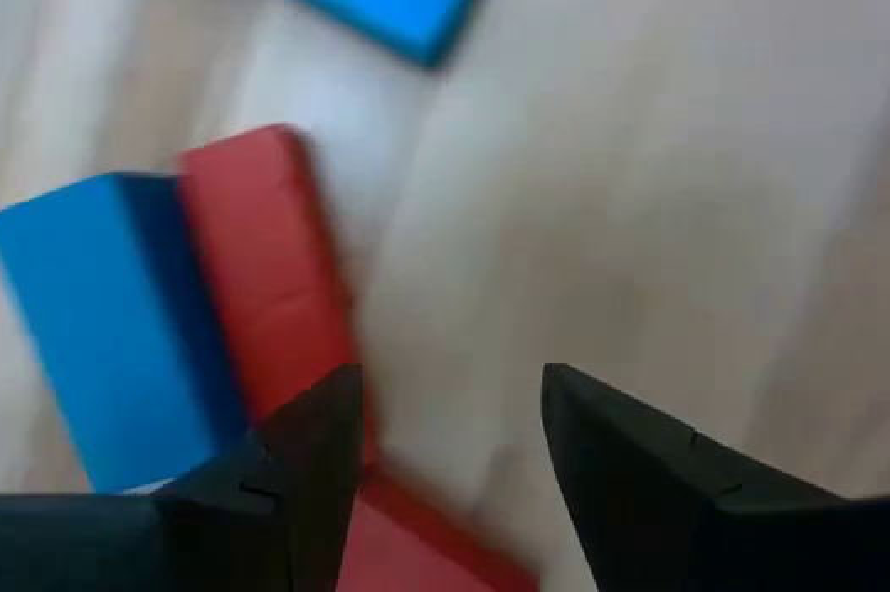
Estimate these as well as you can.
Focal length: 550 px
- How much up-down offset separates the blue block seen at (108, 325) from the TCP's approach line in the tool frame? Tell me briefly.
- 0.015 metres up.
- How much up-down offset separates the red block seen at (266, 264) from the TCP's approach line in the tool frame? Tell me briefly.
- 0.022 metres up.
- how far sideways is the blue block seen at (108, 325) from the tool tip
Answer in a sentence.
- My estimate is 0.064 metres to the left.
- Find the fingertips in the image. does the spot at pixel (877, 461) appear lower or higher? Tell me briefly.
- The spot at pixel (877, 461) is lower in the image.
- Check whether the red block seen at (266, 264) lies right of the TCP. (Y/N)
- N
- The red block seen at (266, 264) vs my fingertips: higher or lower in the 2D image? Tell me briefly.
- The red block seen at (266, 264) is higher in the 2D image.
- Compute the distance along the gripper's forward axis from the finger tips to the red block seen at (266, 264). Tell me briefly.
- Roughly 0.011 metres ahead of the tips.
